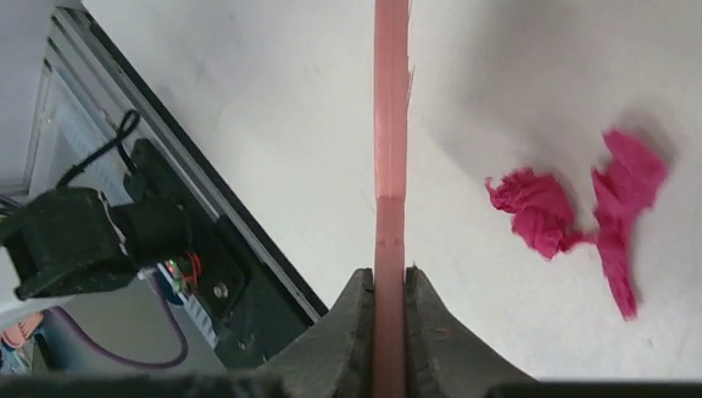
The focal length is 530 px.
[INFO] pixel (55, 76) depth: 66.3 centimetres.
[INFO] depth at pixel (106, 148): 54.0 centimetres.
[INFO] pixel (317, 232) distance from lens: 42.0 centimetres.
[INFO] measured depth of pixel (232, 88): 45.8 centimetres.
[INFO] Euclidean pixel (106, 148)–pixel (232, 88): 16.7 centimetres.
[INFO] pixel (257, 178) range from camera: 45.7 centimetres.
[INFO] farther object (pixel (627, 159) | pixel (478, 193)): Pixel (478, 193).
[INFO] distance from pixel (317, 232) to pixel (257, 178): 7.8 centimetres.
